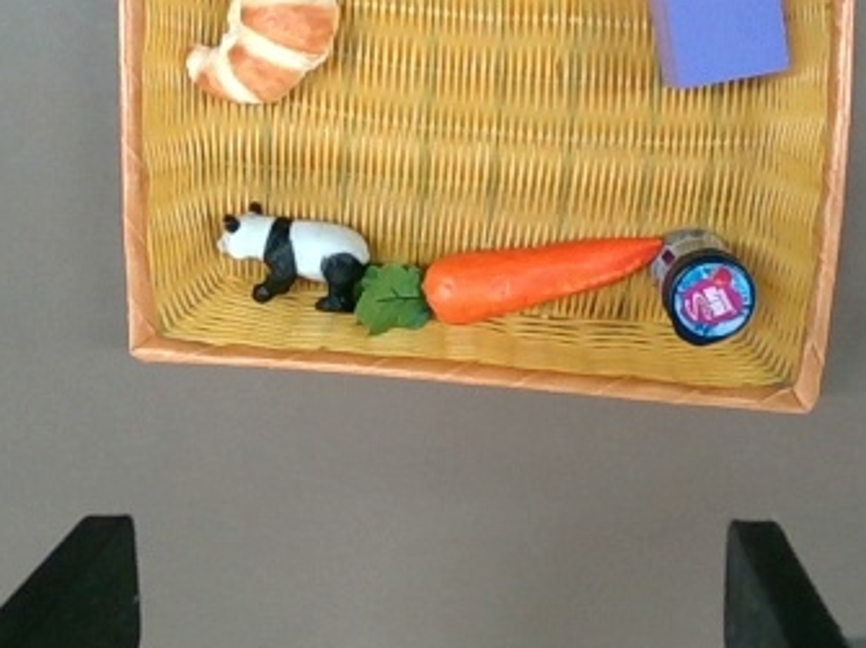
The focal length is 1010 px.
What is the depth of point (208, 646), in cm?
66.0
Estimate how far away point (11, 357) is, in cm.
63.9
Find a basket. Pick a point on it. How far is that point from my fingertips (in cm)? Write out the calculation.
Where the fingertips would meet: pixel (431, 580), depth ≈ 16.4 cm
Basket: pixel (489, 107), depth ≈ 60.8 cm
Forward = object depth - fingertip depth = 60.8 - 16.4 = 44.4 cm
Right of the fingertips ≈ 0.8 cm
Down from the fingertips ≈ -12.0 cm
Total distance = √(forward² + right² + down²) = √(44.4² + 0.8² + (-12.0)²) = 46.0 cm
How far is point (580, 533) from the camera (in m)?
0.643
